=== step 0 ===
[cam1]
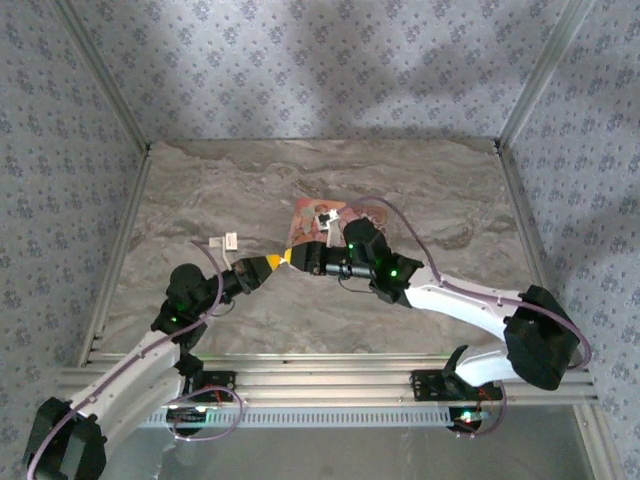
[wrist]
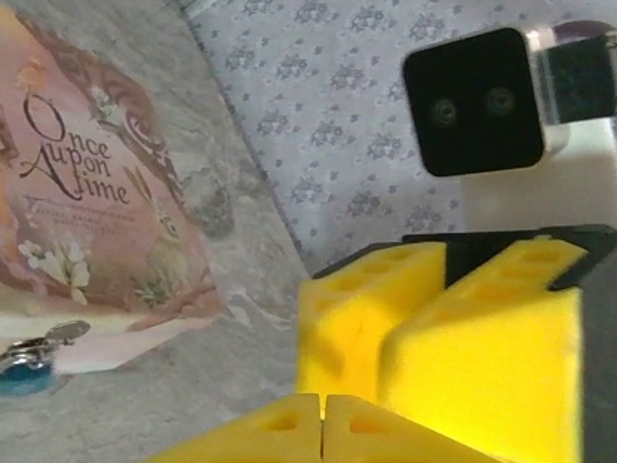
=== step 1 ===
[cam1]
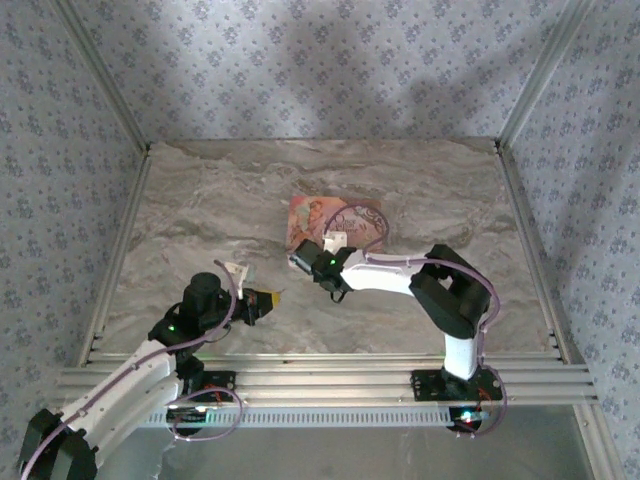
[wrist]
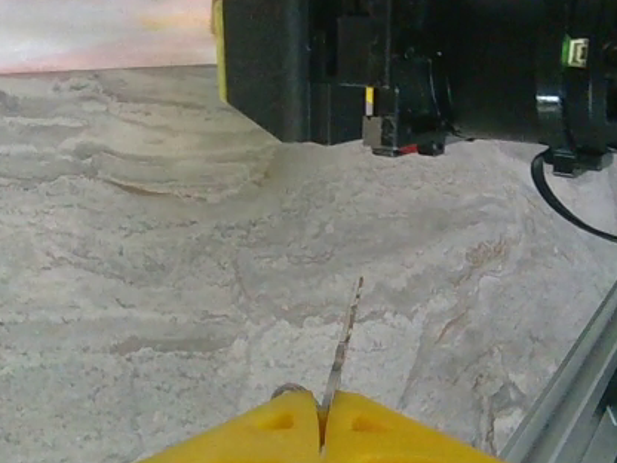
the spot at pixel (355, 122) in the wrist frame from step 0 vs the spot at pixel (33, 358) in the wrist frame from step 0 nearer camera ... the spot at pixel (33, 358) in the wrist frame from step 0
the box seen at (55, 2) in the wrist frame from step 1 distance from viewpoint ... 16 cm
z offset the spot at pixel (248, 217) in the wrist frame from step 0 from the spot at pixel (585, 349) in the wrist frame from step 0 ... 58 cm
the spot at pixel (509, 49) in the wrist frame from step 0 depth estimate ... 16 cm
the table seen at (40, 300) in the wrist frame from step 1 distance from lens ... 17 cm
